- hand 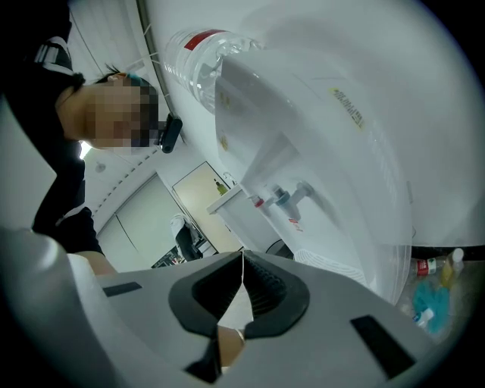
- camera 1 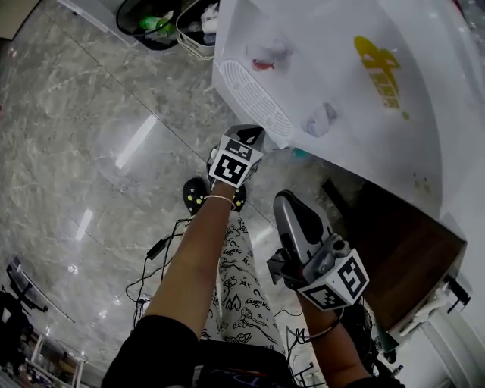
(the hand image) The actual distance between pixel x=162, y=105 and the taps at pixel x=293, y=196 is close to 235.7 centimeters.
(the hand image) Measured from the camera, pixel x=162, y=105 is 138.8 centimeters away.
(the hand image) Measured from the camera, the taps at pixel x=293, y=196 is 15.4 centimeters away.
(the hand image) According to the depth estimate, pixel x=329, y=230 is 17.0 centimeters from the camera.
